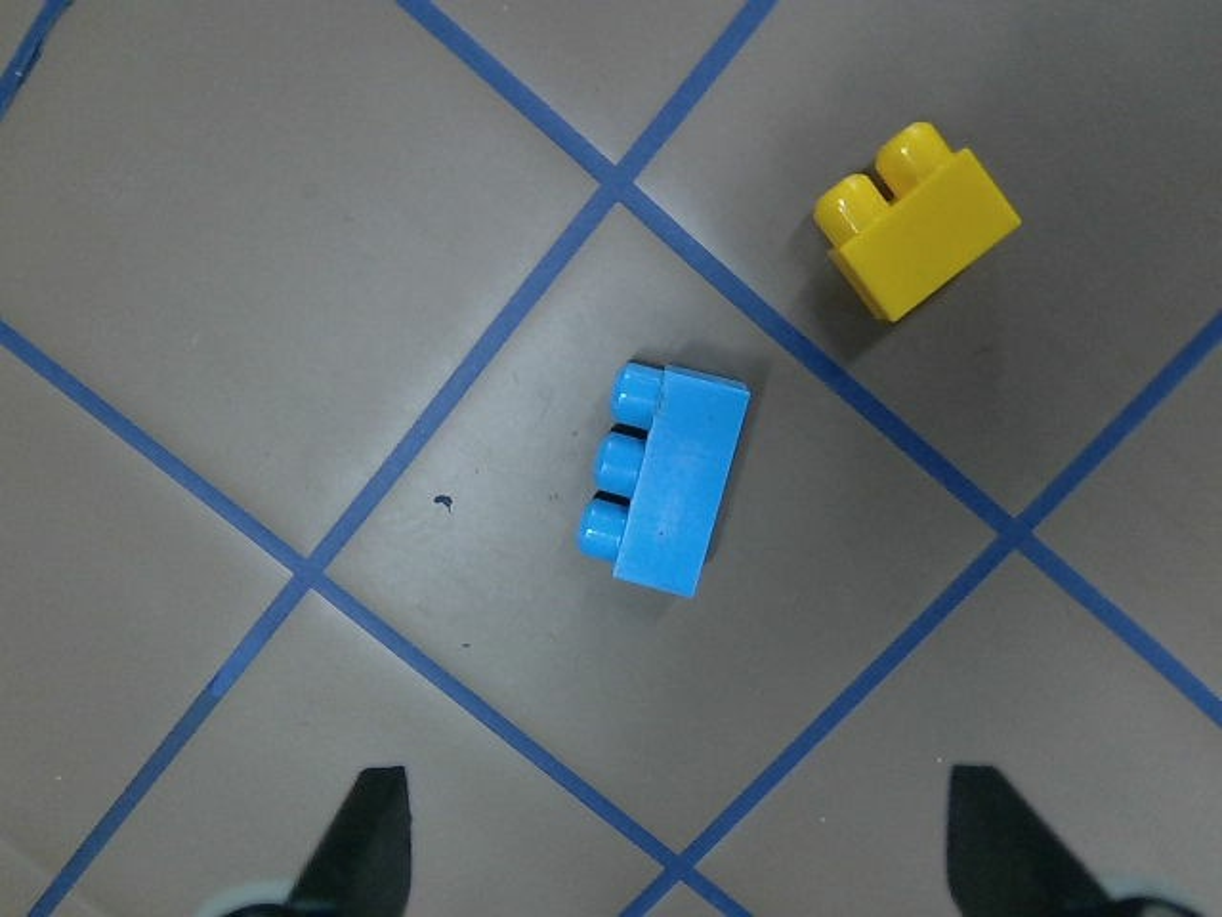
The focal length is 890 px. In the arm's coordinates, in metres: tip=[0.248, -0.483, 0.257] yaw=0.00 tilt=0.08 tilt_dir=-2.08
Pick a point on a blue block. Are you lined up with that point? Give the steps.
Blue block: pixel (669, 469)
Where the gripper would land: (669, 497)
Gap right in the image ≈ 0.000 m
Gap up in the image ≈ 0.013 m
Image right, in the arm's axes = (cos(yaw), sin(yaw)) = (cos(0.00), sin(0.00)) = (1.000, 0.000)
Image up, in the arm's axes = (-sin(yaw), cos(yaw)) = (0.000, 1.000)
Move = gap right * image right + gap up * image up = 0.000 * (1.000, 0.000) + 0.013 * (0.000, 1.000) = (0.000, 0.013) m
Target = tip + move = (0.248, -0.483) + (0.000, 0.013) = (0.248, -0.470) m
Length of the move = sqrt(0.000^2 + 0.013^2) = 0.013 m
Lined up (within 0.02 m)? 0.013 < 0.02, so yes
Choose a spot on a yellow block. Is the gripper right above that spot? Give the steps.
Yellow block: pixel (898, 249)
Where the gripper would land: (669, 497)
Gap right in the image ≈ 0.093 m
Gap up in the image ≈ 0.102 m
Image right, in the arm's axes = (cos(yaw), sin(yaw)) = (cos(0.00), sin(0.00)) = (1.000, 0.000)
Image up, in the arm's axes = (-sin(yaw), cos(yaw)) = (0.000, 1.000)
Move = gap right * image right + gap up * image up = 0.093 * (1.000, 0.000) + 0.102 * (0.000, 1.000) = (0.093, 0.102) m
Target = tip + move = (0.248, -0.483) + (0.093, 0.102) = (0.341, -0.381) m
Length of the move = sqrt(0.093^2 + 0.102^2) = 0.138 m
Lined up (within 0.02 m)? 0.138 >= 0.02, so no
